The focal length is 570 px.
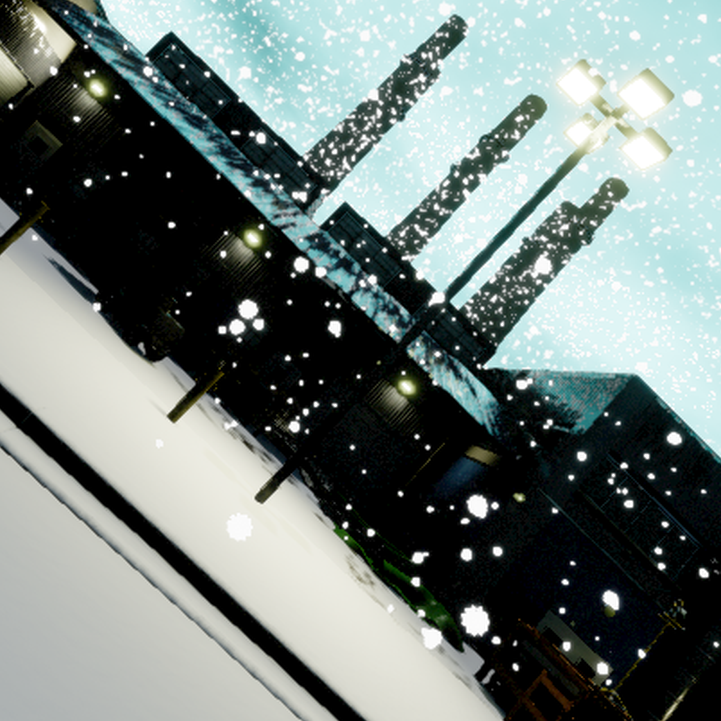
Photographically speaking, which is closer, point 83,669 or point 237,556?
point 83,669

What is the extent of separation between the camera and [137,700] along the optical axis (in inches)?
136

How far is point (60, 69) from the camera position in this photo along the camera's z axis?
23.2 meters

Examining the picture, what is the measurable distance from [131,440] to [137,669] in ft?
11.4

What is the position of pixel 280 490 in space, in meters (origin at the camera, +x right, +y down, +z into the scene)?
(-2.00, 3.14, 14.08)

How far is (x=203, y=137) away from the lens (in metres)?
20.8

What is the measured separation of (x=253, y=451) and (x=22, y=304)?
905 cm

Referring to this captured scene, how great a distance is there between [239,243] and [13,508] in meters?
21.8

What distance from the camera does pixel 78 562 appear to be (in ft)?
13.6

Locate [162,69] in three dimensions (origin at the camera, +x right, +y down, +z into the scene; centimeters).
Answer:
(-988, -1447, 2705)

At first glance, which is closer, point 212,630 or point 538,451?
point 212,630

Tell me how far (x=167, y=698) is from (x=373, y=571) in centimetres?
1189

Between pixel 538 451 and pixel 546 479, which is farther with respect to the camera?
pixel 538 451

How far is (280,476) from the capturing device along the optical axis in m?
9.92

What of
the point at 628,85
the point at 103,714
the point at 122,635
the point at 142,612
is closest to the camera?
the point at 103,714

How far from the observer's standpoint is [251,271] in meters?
24.8

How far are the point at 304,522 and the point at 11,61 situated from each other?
70.4 ft

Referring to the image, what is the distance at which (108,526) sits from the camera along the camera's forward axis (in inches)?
190

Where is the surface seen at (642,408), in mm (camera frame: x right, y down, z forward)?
(9245, 1511, 19894)

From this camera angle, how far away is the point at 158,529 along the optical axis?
17.1 feet

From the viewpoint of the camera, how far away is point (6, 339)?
5975 millimetres

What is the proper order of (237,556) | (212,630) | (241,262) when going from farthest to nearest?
(241,262), (237,556), (212,630)

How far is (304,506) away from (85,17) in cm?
2010
